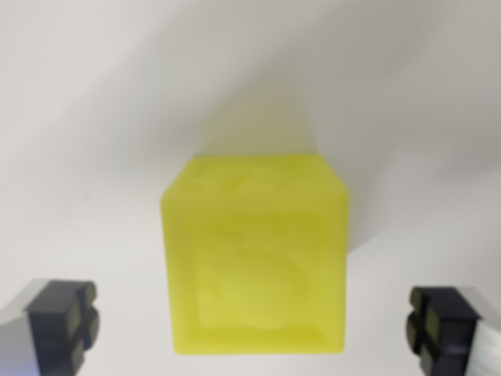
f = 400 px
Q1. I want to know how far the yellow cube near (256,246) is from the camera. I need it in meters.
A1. 0.115

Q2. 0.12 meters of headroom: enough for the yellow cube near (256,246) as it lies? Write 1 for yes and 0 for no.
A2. 1

